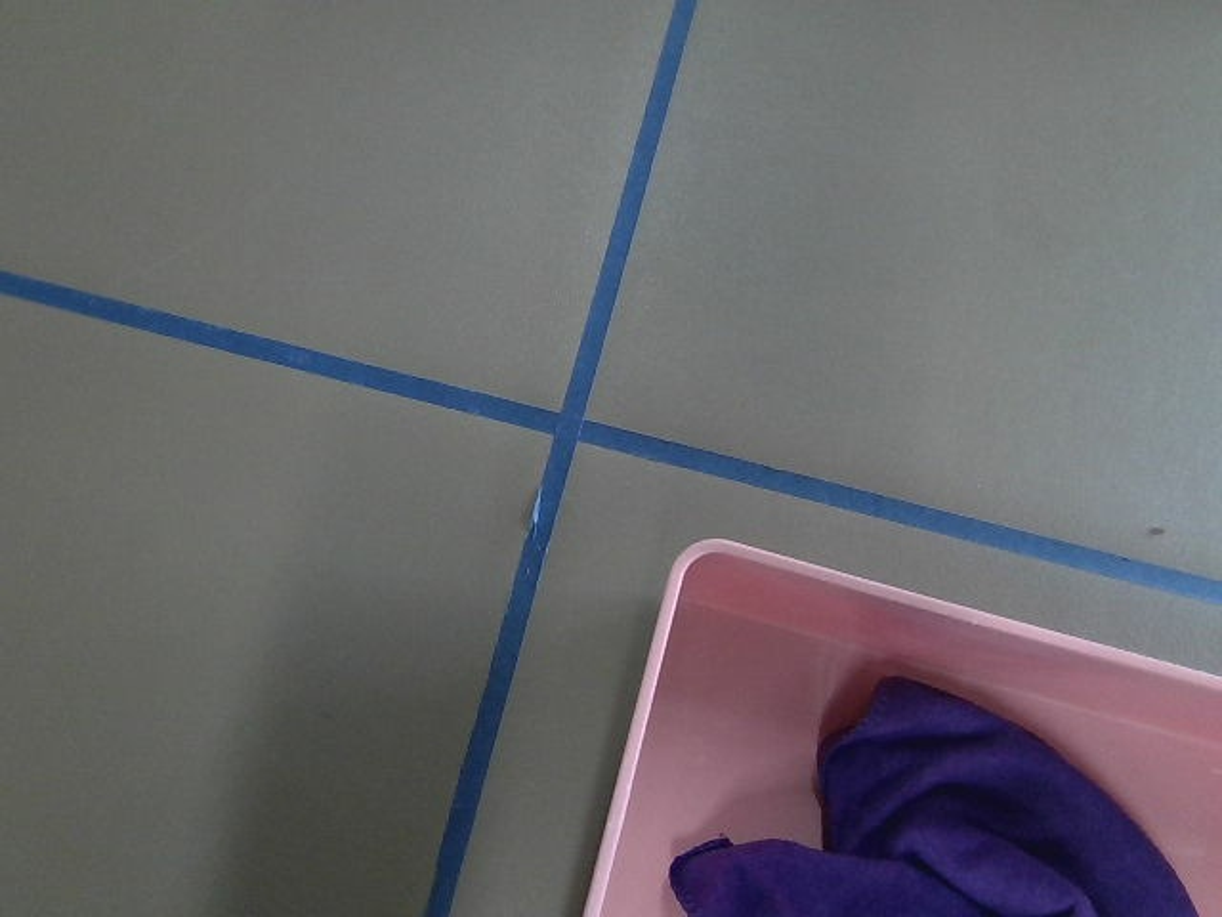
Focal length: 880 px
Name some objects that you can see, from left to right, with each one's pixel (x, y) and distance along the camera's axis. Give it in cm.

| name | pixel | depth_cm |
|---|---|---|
| pink plastic bin | [757, 656] | 36.6 |
| purple cloth | [938, 805] | 34.0 |

